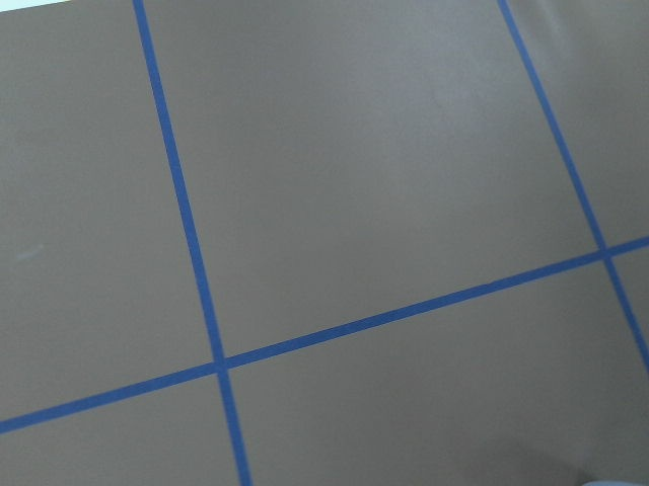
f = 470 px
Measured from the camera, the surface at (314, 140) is 48.2 cm away.
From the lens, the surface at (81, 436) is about 39.7 cm away.
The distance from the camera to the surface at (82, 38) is 47.7 cm.
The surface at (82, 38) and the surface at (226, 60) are 14.5 cm apart.
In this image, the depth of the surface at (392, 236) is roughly 46.8 cm.
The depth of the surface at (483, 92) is 51.7 cm.
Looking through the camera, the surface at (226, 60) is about 49.0 cm away.
